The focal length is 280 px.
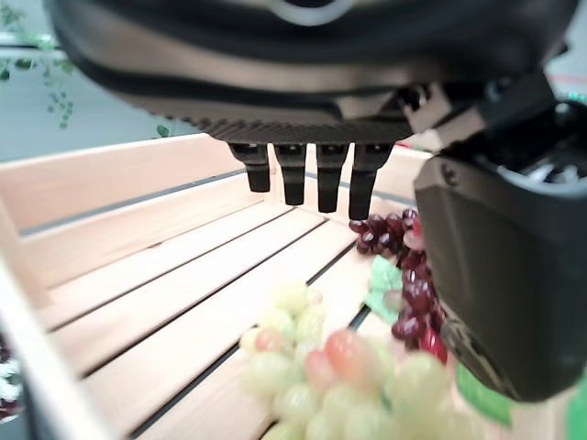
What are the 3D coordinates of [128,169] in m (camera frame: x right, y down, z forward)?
(-0.200, -0.069, 0.311)

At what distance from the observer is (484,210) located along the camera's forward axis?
73 millimetres

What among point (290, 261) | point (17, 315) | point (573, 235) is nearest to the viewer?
point (573, 235)

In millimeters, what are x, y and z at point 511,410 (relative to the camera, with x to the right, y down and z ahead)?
(129, 114, 175)

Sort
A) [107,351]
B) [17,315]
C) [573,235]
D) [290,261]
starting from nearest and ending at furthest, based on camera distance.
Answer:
[573,235] < [17,315] < [107,351] < [290,261]

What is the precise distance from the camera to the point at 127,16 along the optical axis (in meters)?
0.046

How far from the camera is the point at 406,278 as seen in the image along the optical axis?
231mm

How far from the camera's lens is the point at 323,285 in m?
0.274

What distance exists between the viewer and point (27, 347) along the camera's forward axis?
0.114 m

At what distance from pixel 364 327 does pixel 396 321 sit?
0.086ft

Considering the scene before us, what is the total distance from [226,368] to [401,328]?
0.436 ft

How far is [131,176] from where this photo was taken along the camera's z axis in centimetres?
31.4

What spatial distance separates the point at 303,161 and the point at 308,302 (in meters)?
0.141

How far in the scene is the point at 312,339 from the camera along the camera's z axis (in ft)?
0.691

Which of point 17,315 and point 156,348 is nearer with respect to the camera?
point 17,315

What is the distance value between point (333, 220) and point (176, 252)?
20.3 cm

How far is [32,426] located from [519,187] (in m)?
0.263

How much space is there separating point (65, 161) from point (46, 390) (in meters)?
0.255

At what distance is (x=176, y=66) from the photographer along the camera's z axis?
5.2cm

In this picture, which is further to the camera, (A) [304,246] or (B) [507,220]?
(A) [304,246]

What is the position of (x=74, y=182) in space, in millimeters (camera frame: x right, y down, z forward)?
(-232, -47, 276)

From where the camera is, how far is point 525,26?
0.139ft

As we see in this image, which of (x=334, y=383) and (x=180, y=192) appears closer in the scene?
(x=334, y=383)
